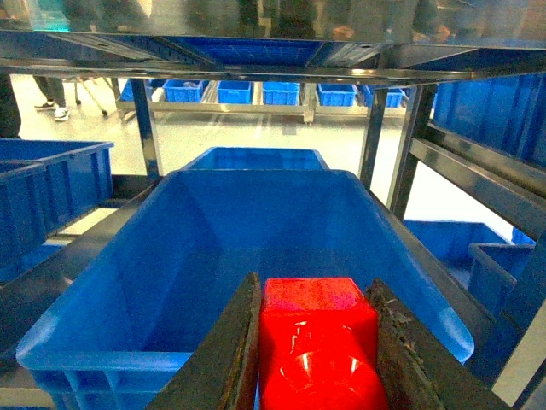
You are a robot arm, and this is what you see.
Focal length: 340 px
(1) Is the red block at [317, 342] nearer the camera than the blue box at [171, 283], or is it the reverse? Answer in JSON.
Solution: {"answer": "red block"}
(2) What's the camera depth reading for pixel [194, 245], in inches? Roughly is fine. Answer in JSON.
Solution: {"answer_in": 26}
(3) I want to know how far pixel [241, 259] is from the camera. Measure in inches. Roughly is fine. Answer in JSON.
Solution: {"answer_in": 26}
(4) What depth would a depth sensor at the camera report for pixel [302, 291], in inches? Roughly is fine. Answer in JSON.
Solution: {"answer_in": 4}
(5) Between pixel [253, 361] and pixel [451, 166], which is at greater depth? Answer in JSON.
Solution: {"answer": "pixel [451, 166]"}
